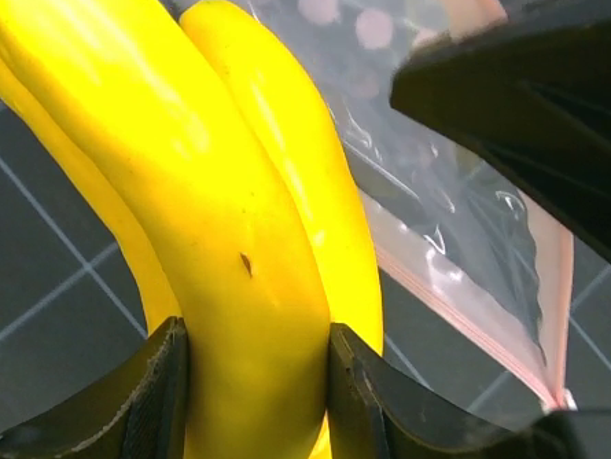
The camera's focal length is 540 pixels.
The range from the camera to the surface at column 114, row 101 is 4.0 inches.
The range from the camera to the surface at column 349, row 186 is 6.0 inches.
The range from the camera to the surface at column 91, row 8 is 3.9 inches.
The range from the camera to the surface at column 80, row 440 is 2.5 inches.
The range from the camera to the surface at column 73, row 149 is 4.5 inches.
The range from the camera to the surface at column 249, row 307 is 4.6 inches.
